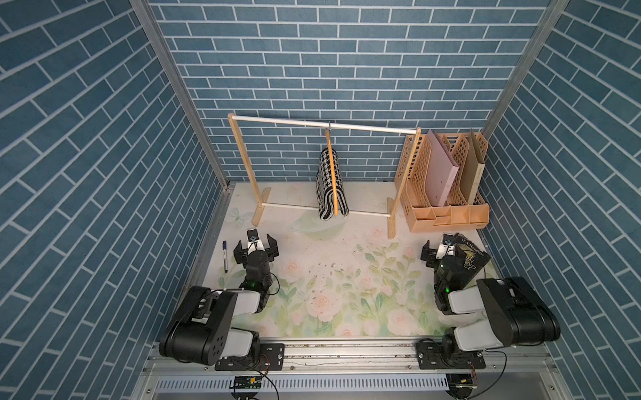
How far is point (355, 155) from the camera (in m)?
1.145
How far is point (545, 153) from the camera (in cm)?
76.7
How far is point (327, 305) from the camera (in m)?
0.857
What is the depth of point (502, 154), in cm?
96.1
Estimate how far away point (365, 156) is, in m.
1.145
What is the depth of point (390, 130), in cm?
75.5
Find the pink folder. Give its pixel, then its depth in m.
(442, 169), 0.890 m
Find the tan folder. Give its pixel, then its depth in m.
(474, 164), 0.901 m
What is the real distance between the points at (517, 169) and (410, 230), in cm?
44.1
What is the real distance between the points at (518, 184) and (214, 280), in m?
1.167
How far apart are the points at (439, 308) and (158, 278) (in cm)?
87.5
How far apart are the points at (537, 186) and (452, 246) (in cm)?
34.2
